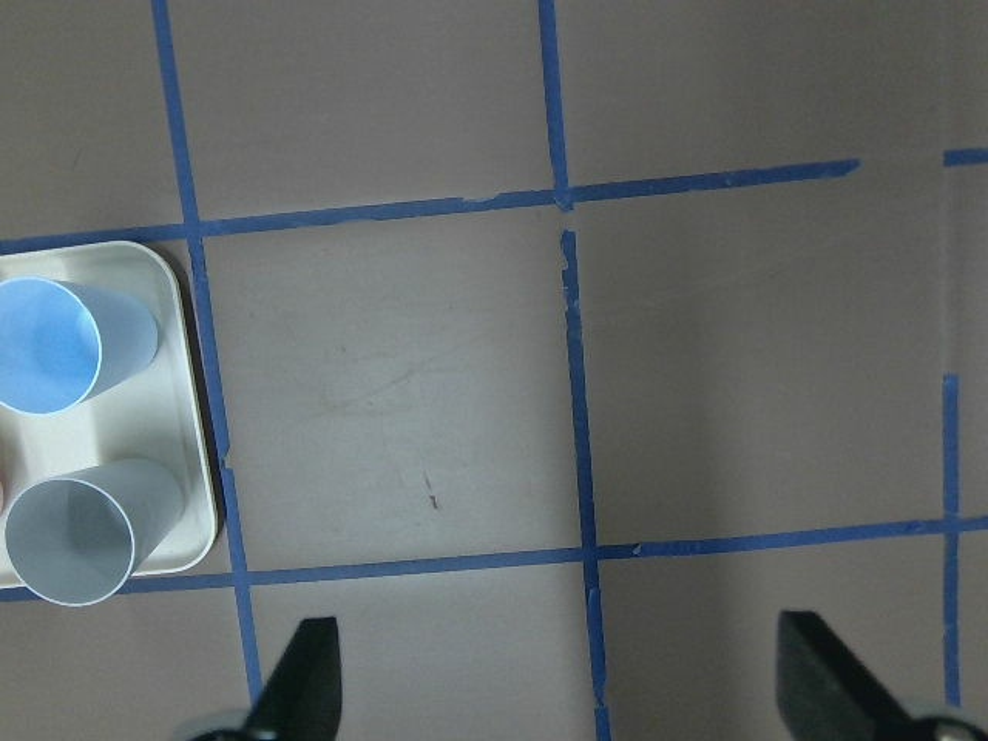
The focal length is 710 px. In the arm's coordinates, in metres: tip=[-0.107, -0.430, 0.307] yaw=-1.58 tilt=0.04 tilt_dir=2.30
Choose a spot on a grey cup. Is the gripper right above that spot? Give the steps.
Grey cup: pixel (85, 534)
Spot straight below the gripper: (532, 394)
Error right in the picture ≈ -0.295 m
Error up in the picture ≈ -0.086 m
Picture right, in the arm's axes = (cos(yaw), sin(yaw)) = (cos(-1.58), sin(-1.58)) = (-0.009, -1.000)
Picture up, in the arm's axes = (-sin(yaw), cos(yaw)) = (1.000, -0.009)
Move = error right × picture right + error up × picture up = -0.295 × (-0.009, -1.000) + (-0.086) × (1.000, -0.009) = (-0.083, 0.296) m
Target = tip + move = (-0.107, -0.430) + (-0.083, 0.296) = (-0.190, -0.134) m
Length of the move = √((-0.083)² + 0.296²) = 0.307 m
Lined up (within 0.02 m)? 0.307 ≥ 0.02, so no
